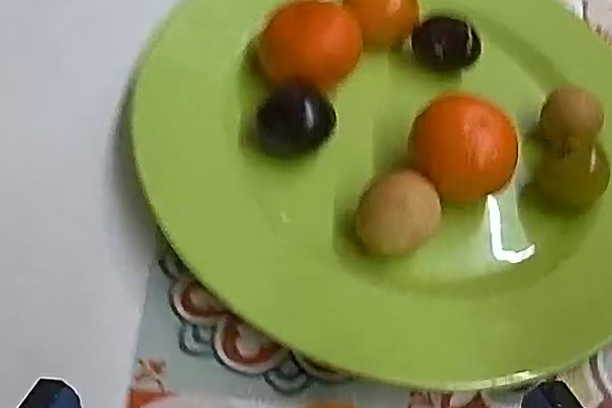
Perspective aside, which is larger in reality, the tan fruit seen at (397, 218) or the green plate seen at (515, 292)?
the green plate
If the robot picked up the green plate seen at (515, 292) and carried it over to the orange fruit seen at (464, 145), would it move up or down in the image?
up
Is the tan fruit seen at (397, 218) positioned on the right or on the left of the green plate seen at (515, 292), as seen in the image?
left
